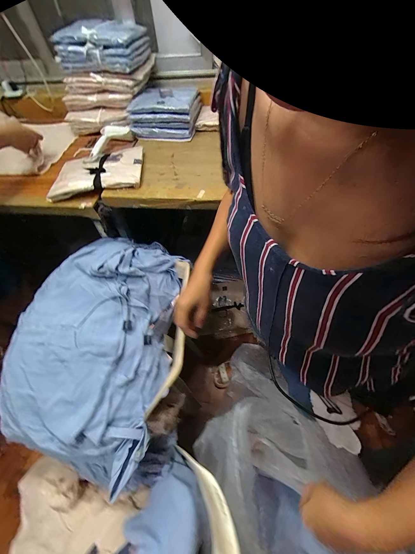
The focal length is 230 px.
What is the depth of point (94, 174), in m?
0.646
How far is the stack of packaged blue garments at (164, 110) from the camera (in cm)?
82.0
